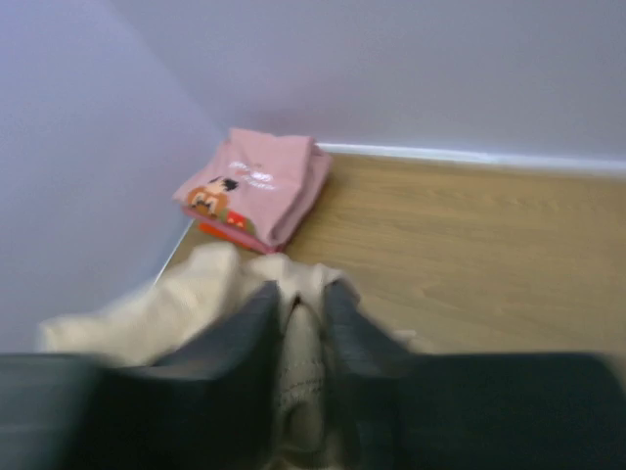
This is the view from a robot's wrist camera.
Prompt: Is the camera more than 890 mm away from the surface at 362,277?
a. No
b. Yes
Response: a

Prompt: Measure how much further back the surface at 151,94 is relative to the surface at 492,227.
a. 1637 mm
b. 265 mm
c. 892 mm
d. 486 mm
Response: b

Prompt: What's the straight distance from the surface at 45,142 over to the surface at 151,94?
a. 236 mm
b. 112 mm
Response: a

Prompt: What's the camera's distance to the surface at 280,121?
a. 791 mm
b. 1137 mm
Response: a

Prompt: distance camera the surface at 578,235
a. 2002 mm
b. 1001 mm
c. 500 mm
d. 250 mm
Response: c

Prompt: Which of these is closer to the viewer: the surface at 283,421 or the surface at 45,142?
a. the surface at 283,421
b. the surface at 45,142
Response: a

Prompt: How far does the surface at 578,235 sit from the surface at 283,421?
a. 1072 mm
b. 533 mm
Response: b

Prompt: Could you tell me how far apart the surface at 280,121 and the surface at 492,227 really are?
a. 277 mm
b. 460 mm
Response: b

